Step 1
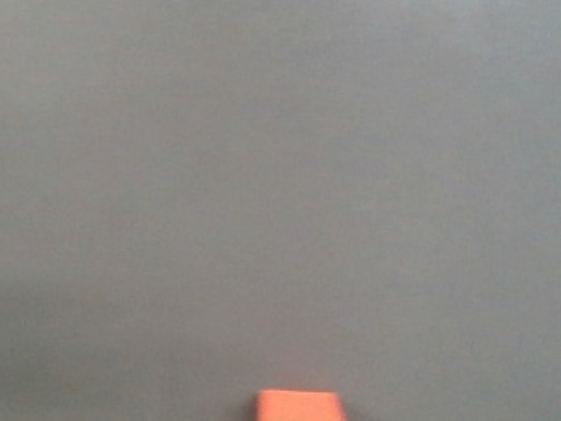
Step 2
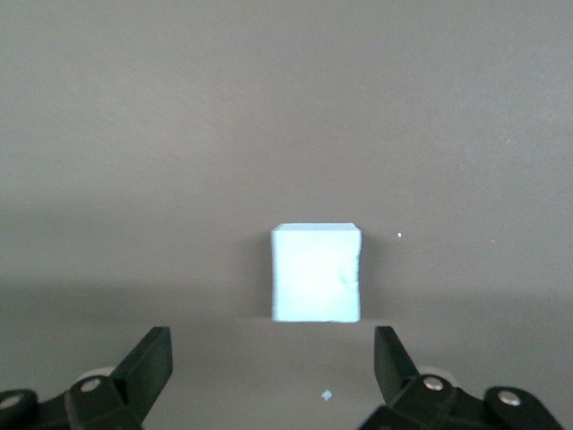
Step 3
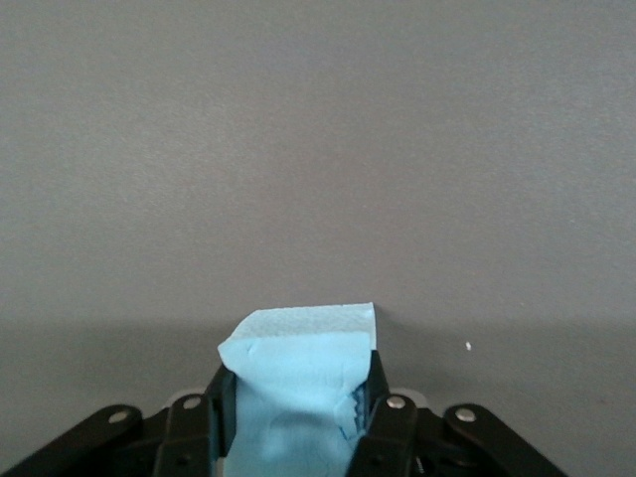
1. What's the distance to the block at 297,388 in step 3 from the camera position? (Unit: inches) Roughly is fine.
5
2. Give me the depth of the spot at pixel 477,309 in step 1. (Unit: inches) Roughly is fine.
24
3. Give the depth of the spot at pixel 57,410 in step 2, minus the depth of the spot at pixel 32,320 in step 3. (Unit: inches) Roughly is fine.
-4
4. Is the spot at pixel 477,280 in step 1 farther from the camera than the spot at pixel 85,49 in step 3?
yes
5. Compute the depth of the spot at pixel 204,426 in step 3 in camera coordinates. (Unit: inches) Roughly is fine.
4
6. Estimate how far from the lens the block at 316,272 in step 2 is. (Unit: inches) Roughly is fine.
9
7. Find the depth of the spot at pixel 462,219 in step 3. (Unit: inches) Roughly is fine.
7
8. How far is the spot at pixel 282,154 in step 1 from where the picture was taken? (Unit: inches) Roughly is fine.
22
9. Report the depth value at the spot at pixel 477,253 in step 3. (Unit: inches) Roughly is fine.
7
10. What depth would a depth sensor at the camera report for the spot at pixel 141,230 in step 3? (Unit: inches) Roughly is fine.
8
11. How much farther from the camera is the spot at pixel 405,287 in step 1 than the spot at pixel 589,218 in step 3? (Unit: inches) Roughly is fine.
16
